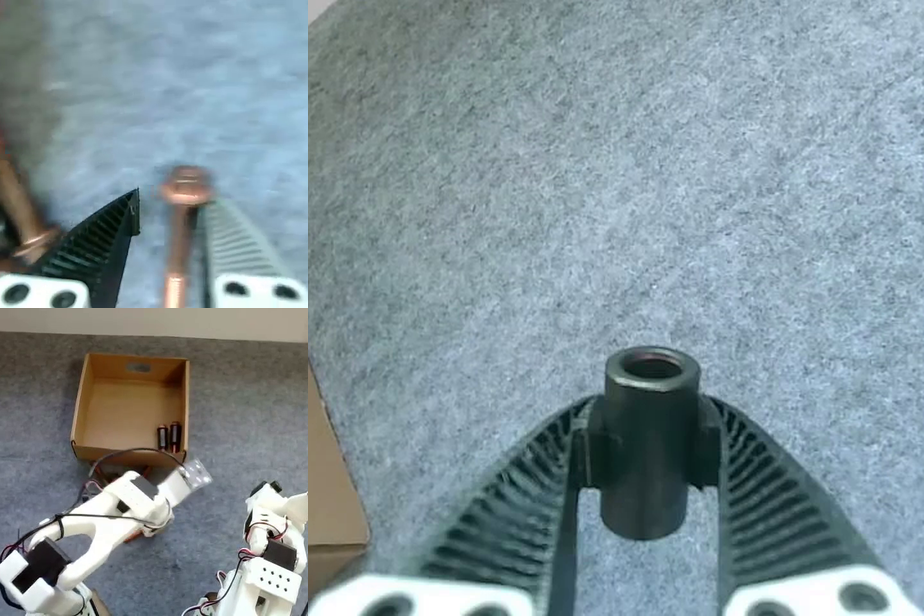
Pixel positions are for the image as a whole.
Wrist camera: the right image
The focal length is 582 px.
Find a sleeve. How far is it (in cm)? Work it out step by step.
Pixel: (649, 444)
Endpoints: (641, 346), (646, 539)
Apparent size = √((646 - 641)² + (539 - 346)²) = 193 px
True size ≈ 3.8 cm
Depth = focal length · true size / apparent size = 582 · 3.8 / 193 = 11.5 cm
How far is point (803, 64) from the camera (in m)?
0.220
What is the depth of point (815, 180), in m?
0.202
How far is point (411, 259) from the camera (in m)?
0.251
